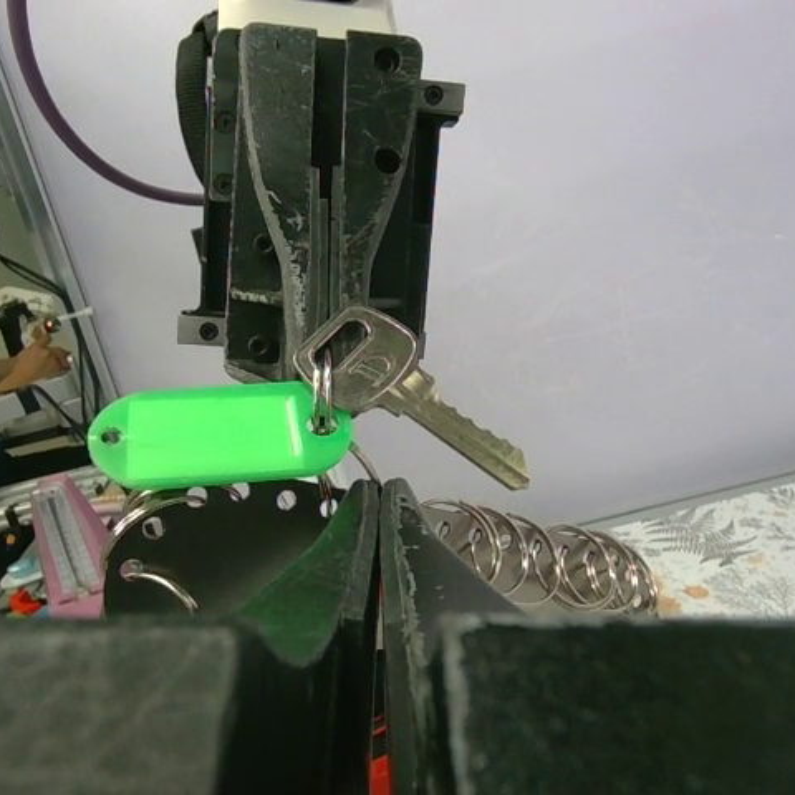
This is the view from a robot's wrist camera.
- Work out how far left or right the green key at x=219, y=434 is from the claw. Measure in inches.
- With respect to the gripper tips, the lateral displacement of the green key at x=219, y=434 is 1.3 in left.
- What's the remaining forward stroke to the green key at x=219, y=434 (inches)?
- The approach depth from the fingertips to the green key at x=219, y=434 is about 0.3 in.
